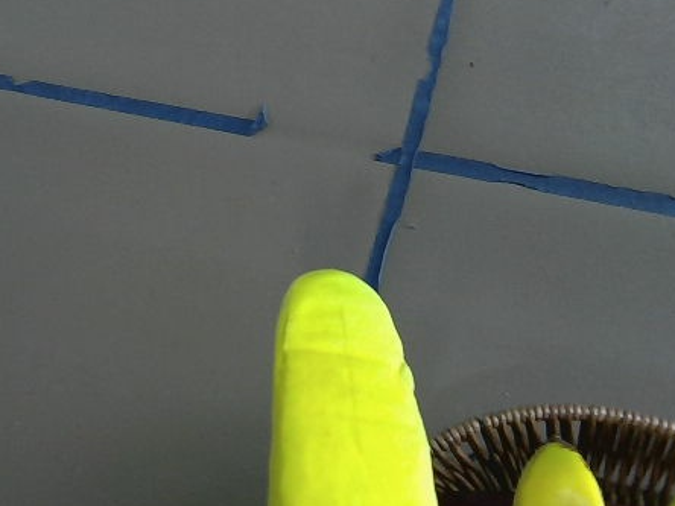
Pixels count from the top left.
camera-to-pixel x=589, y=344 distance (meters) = 0.357
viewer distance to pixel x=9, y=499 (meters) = 0.406
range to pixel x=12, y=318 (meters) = 0.428
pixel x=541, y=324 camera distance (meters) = 0.363
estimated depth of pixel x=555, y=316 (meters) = 0.362
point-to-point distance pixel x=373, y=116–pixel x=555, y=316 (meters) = 0.147
